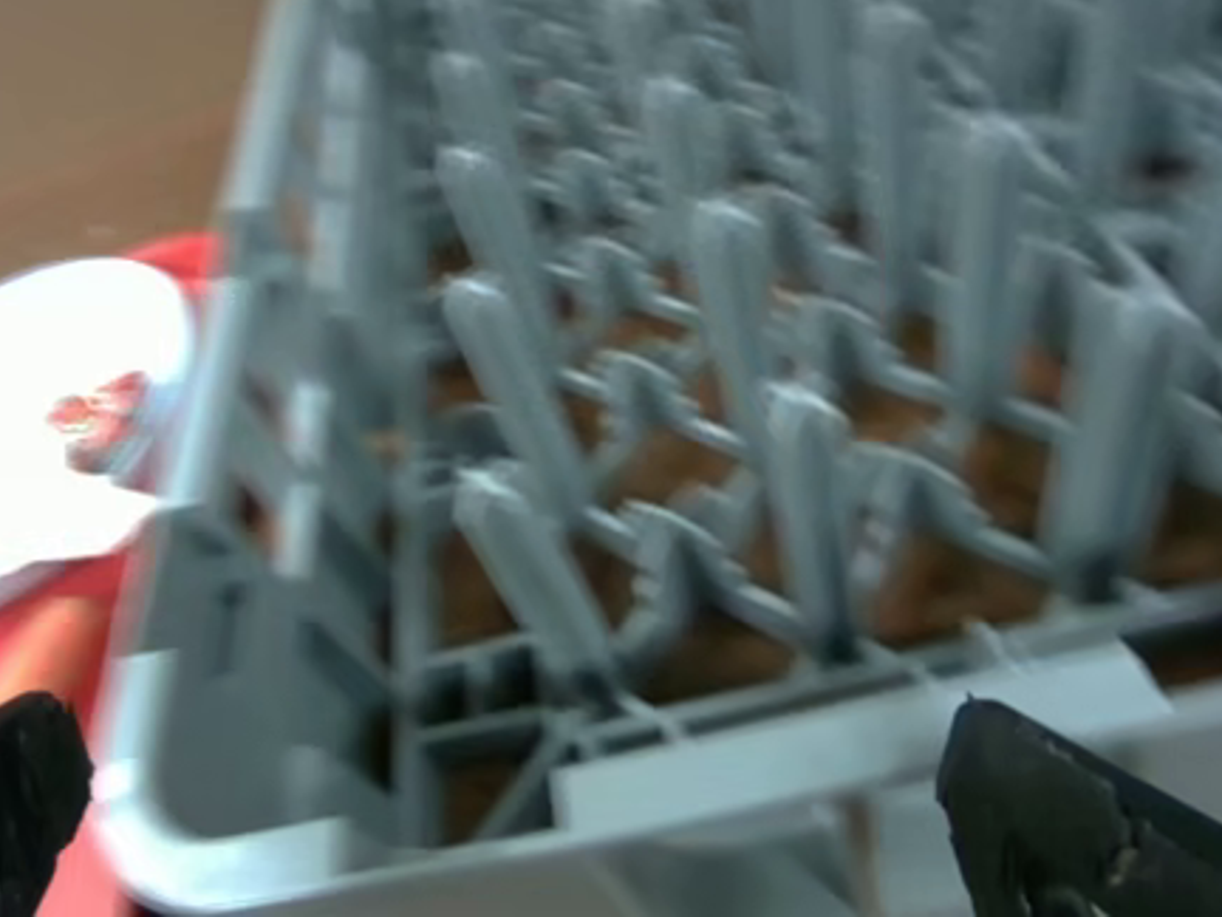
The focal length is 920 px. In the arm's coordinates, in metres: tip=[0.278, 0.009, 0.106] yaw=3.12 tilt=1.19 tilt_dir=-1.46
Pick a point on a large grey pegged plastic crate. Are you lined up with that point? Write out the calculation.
Large grey pegged plastic crate: pixel (991, 375)
Spot straight below the gripper: (561, 808)
Error right in the image: about 0.089 m
Error up in the image: about 0.114 m
Image right, in the arm's axes = (cos(yaw), sin(yaw)) = (cos(3.12), sin(3.12)) = (-1.000, 0.022)
Image up, in the arm's axes = (-sin(yaw), cos(yaw)) = (-0.022, -1.000)
Move = error right * image right + error up * image up = 0.089 * (-1.000, 0.022) + 0.114 * (-0.022, -1.000) = (-0.092, -0.112) m
Goal = tip + move = (0.278, 0.009) + (-0.092, -0.112) = (0.186, -0.103) m
Distance to move = sqrt((-0.092)^2 + (-0.112)^2) = 0.145 m
Lined up (within 0.02 m)? 0.145 >= 0.02, so no
